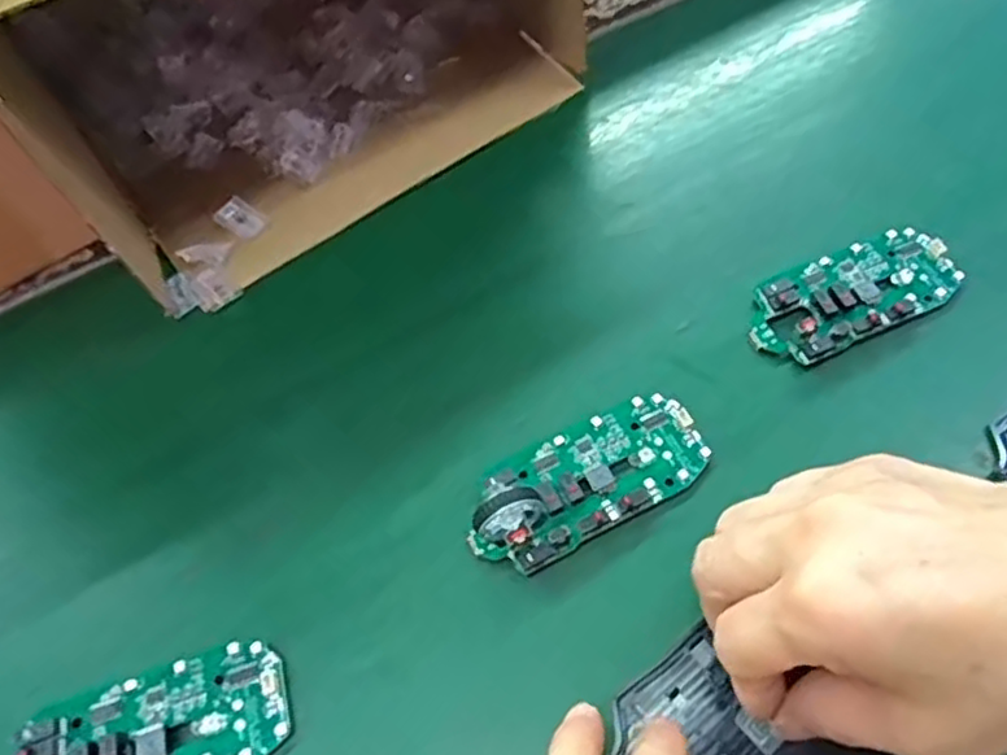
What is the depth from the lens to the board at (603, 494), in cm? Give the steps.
Edge pixels: (467, 546), (695, 422)
Real size across the view ≈ 10.1 cm
Size in pixels = √((695 − 467)² + (546 − 422)²) = 260 px
Focal length ≈ 780 px
Depth = focal length × real size / size in pixels = 780 × 10.1 / 260 = 30.3 cm
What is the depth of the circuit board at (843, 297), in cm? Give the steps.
Edge pixels: (748, 339), (947, 250)
Real size across the view ≈ 9.7 cm
Size in pixels = √((947 − 748)² + (339 − 250)²) = 218 px
Depth = focal length × real size / size in pixels = 780 × 9.7 / 218 = 34.7 cm
